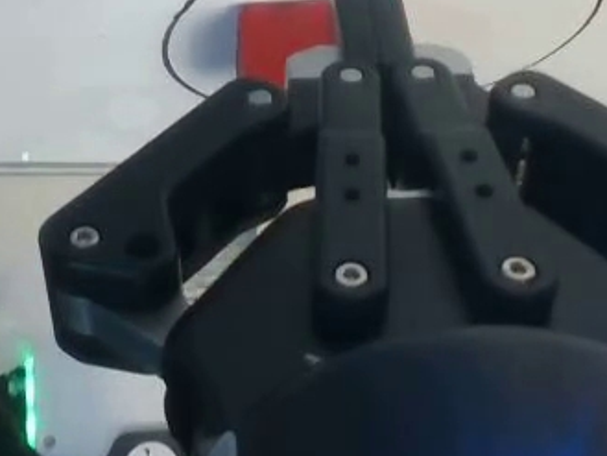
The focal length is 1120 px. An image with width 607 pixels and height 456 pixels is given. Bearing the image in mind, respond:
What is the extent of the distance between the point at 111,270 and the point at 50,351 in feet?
2.021

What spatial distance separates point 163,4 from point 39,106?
0.310ft

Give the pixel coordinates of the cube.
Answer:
(272, 37)

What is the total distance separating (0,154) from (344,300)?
36.2 cm

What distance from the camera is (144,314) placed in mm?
161

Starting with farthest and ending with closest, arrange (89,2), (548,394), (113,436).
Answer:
(113,436) → (89,2) → (548,394)

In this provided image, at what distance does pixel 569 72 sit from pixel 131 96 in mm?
172

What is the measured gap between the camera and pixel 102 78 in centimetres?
40.4

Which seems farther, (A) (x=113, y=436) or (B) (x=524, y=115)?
(A) (x=113, y=436)

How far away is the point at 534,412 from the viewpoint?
0.380ft

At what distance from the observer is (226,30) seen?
375 millimetres

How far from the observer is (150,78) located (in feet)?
1.338

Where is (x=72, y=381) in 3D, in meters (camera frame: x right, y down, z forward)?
(-0.153, 0.101, 0.741)

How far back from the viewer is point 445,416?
116 millimetres

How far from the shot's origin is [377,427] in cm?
11.6

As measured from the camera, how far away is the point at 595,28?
0.410 meters

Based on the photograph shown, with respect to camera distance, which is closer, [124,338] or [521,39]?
[124,338]

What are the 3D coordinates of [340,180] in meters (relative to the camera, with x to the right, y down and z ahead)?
(0.005, -0.007, 0.155)
